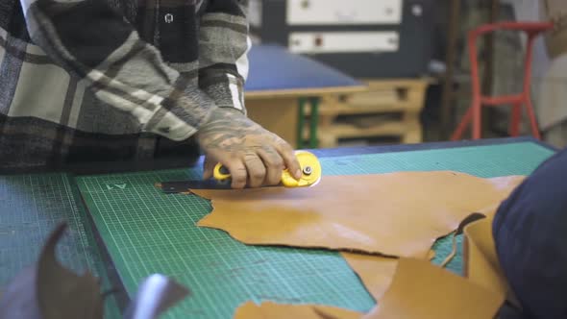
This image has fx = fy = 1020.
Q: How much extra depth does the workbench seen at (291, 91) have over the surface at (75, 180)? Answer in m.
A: Roughly 1.47 metres.
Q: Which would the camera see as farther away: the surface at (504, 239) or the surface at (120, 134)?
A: The more distant is the surface at (120, 134).
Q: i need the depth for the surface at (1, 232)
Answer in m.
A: About 2.86 metres from the camera.
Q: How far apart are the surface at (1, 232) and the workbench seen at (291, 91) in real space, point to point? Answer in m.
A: The distance is about 1.99 metres.
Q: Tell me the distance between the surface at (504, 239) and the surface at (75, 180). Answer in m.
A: I'd say 1.31 metres.
